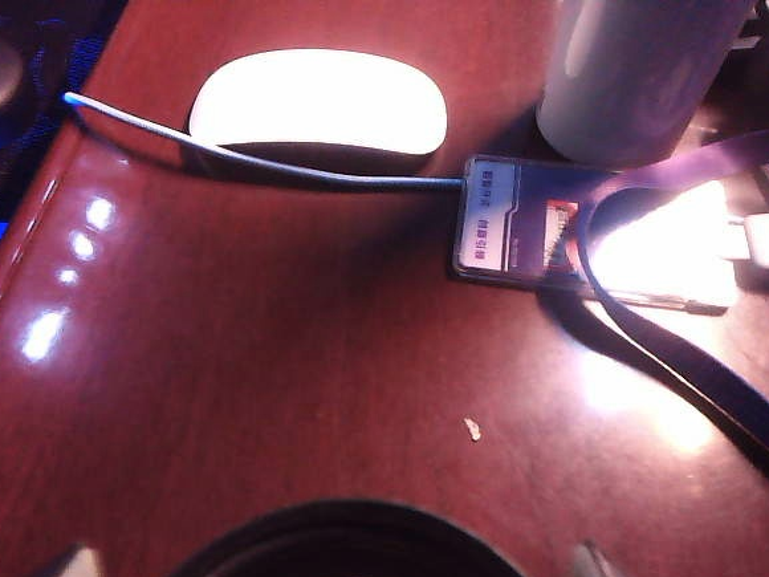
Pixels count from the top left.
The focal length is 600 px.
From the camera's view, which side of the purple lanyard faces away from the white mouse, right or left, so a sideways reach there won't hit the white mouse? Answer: Right.
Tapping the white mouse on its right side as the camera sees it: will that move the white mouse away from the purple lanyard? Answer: Yes.
